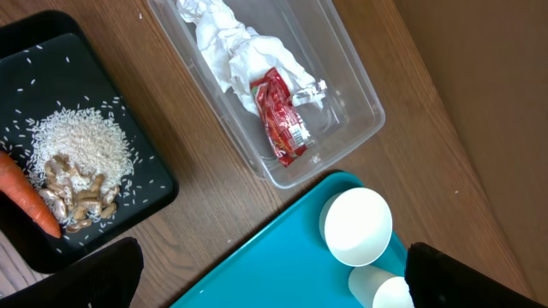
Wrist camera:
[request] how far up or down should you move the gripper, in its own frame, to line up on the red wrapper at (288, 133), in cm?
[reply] Down by 8.2 cm
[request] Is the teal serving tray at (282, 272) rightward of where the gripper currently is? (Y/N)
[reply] Y
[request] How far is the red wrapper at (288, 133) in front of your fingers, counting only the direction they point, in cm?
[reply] 31.5 cm
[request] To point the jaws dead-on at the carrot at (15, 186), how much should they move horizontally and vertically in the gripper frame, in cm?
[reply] Left by 30.6 cm, down by 10.5 cm
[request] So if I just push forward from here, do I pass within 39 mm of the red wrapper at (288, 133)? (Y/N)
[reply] N
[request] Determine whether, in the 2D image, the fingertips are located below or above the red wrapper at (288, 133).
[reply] Below
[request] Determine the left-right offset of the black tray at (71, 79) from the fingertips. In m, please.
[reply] Left by 0.264 m
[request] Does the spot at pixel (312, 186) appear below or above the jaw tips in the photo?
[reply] Above
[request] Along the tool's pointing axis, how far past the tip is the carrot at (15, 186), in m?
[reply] 0.204 m
